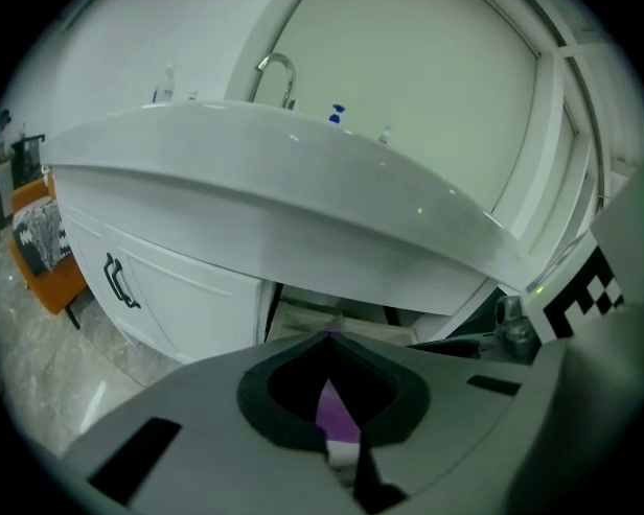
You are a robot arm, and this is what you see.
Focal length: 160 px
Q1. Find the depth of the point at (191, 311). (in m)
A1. 0.195

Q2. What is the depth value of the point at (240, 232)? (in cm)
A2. 12.7

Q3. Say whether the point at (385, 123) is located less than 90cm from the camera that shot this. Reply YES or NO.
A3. YES

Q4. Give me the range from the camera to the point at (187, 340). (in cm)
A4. 25.1

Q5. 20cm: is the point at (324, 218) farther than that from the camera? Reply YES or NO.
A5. NO

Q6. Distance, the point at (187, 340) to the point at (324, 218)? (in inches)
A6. 14.7

